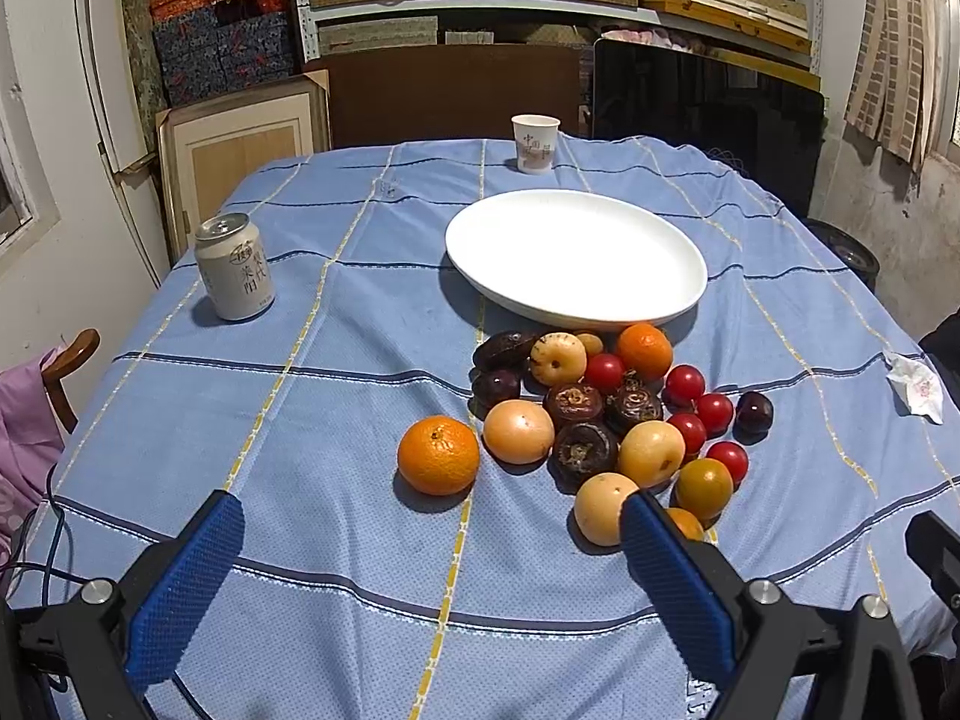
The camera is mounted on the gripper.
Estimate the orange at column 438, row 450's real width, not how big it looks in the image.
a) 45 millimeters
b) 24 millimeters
a) 45 millimeters

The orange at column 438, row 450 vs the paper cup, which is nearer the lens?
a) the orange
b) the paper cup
a) the orange

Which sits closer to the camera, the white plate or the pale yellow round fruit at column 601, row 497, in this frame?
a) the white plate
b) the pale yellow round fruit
b) the pale yellow round fruit

